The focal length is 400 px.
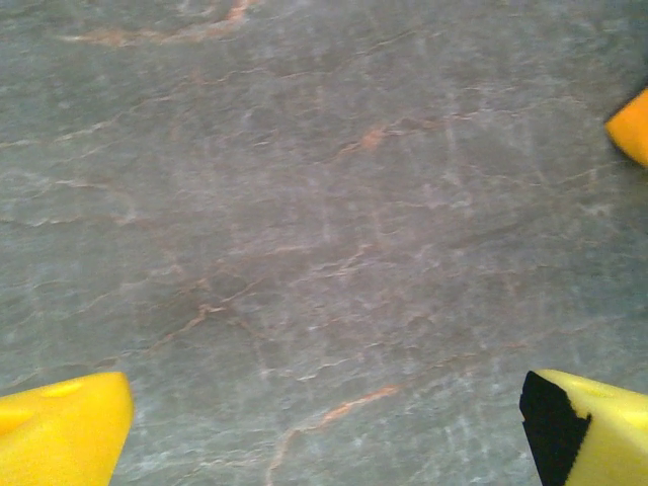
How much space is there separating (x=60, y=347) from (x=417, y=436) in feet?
0.746

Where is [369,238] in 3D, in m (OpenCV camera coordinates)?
(0.033, -0.004, 0.263)

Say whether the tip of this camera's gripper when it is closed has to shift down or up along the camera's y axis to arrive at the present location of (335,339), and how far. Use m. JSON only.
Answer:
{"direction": "down", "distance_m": 0.027}

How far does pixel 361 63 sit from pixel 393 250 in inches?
4.99

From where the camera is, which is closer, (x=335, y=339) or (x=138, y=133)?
(x=138, y=133)

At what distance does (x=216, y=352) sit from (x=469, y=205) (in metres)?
0.199

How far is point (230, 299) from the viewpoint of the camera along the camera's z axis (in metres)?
0.237

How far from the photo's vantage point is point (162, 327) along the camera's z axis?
22.6 centimetres

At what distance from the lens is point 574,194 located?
0.315 metres

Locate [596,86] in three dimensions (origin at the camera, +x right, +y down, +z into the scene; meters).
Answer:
(0.228, -0.129, 0.324)

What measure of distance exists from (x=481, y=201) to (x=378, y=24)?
143 mm

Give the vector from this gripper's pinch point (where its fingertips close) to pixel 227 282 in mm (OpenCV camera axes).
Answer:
(-56, -12, 143)

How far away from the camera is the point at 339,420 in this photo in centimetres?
25.5

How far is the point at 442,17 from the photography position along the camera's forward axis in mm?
283

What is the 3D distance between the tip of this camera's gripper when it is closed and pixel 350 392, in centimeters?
17.6

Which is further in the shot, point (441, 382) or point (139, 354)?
point (441, 382)

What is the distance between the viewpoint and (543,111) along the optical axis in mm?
307

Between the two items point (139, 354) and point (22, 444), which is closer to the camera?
point (22, 444)

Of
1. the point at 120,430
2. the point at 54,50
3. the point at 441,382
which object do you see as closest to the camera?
the point at 120,430

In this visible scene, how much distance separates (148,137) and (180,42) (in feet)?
0.197

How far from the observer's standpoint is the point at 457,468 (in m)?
0.279

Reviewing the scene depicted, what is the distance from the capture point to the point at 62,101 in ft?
0.700

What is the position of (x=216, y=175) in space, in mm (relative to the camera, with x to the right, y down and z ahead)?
(-61, -40, 236)

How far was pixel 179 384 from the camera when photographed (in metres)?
0.228

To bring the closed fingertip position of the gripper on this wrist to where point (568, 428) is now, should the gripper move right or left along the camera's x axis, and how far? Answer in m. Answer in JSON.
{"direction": "right", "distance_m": 0.047}

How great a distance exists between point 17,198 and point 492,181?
29.9cm

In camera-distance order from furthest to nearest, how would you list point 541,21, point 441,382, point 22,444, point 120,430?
point 541,21
point 441,382
point 120,430
point 22,444
